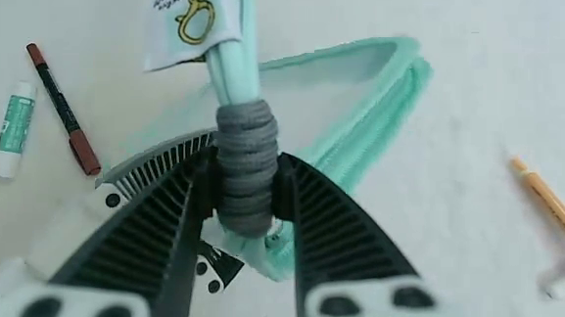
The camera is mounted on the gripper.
[request] Sanity check: how long is the glue stick @ column 13, row 127 really? Tell me briefly.
[reply] Best guess, 3.2 inches.
[request] Give your best guess for how wide the glue stick @ column 13, row 127 is. Tell me briefly.
[reply] Just about 0.9 inches.
[request] Find the distance between the brown pen @ column 61, row 105 and the glue stick @ column 13, row 127. Tell me briefly.
[reply] I'd say 1.6 inches.
[request] Is the yellow pencil @ column 538, row 197 or the brown pen @ column 61, row 105 the nearer one? Tell me briefly.
[reply] Pretty sure it's the yellow pencil.
